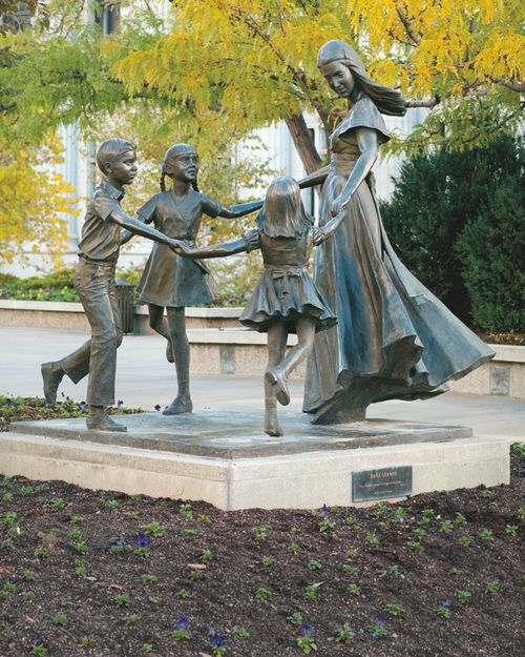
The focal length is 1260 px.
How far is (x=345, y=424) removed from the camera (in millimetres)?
7621

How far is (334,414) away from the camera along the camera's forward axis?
756 cm

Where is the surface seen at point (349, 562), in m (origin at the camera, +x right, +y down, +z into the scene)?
(0.39, 1.05, 5.68)

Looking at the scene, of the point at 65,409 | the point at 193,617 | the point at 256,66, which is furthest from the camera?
the point at 256,66

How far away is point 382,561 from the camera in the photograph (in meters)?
5.77

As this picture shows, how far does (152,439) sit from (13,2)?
4.97 meters

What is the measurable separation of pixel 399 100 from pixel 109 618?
4.06 meters

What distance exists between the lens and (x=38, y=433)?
7387 millimetres

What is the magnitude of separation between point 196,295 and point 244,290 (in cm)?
1654

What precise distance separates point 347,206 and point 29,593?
332 cm

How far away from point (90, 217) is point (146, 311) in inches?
623

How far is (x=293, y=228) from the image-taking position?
672 centimetres

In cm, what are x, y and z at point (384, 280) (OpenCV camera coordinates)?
(71, -28, 732)

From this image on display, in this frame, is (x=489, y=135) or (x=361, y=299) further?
(x=489, y=135)

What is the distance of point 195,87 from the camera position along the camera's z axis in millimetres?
13430

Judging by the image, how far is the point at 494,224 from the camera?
14.1 meters

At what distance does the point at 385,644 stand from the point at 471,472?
2457 millimetres

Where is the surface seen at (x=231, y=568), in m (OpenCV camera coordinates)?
(-0.13, 1.03, 5.43)

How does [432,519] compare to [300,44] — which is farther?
[300,44]

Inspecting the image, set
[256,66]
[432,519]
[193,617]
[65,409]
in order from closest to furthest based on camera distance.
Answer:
[193,617] < [432,519] < [65,409] < [256,66]

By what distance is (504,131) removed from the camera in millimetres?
14516

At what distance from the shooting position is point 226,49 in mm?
12688

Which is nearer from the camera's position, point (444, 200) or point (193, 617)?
point (193, 617)
